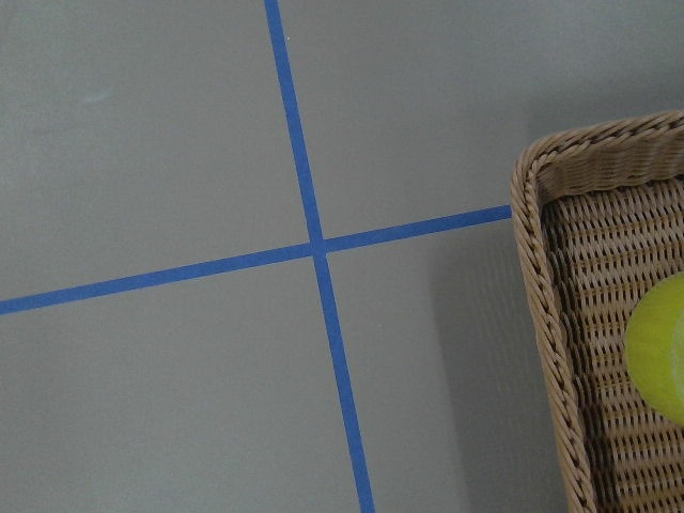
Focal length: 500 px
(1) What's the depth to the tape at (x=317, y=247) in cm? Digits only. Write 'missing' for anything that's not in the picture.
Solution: 37.4
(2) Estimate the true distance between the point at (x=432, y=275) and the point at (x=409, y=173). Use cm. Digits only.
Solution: 7.8
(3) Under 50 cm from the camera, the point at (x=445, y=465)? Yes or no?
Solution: Yes.
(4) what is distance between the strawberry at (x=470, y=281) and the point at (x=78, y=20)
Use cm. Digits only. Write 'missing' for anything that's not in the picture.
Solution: missing
